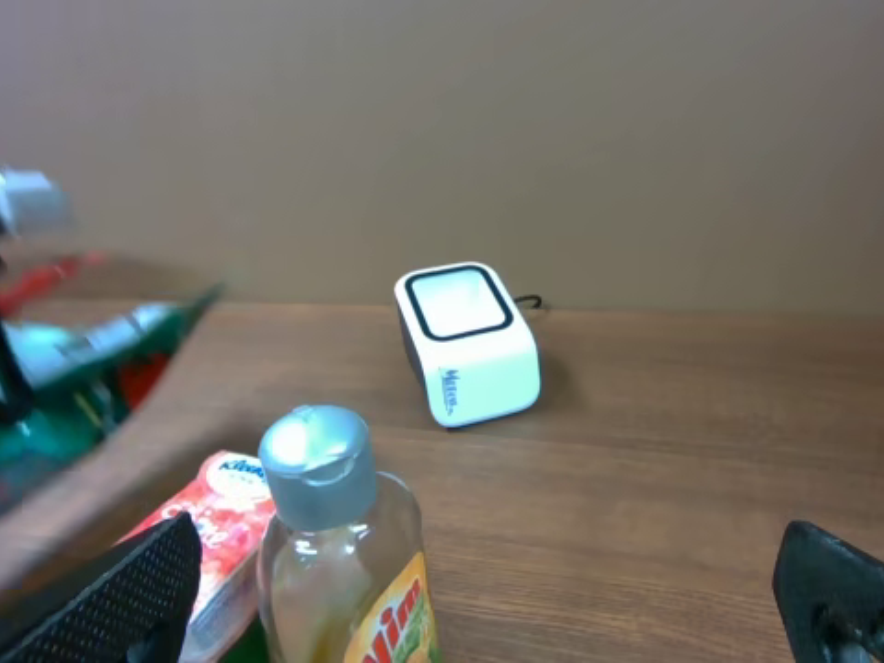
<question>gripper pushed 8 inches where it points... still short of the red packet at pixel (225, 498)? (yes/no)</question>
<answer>no</answer>
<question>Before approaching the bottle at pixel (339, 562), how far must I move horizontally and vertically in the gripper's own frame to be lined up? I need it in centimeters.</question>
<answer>left by 4.3 centimeters, then down by 6.3 centimeters</answer>
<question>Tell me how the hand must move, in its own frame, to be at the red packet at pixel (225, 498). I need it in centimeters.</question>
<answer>left by 10.1 centimeters, then down by 8.3 centimeters, then forward by 10.9 centimeters</answer>
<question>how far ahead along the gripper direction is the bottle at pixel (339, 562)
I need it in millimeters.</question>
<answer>58 millimeters</answer>
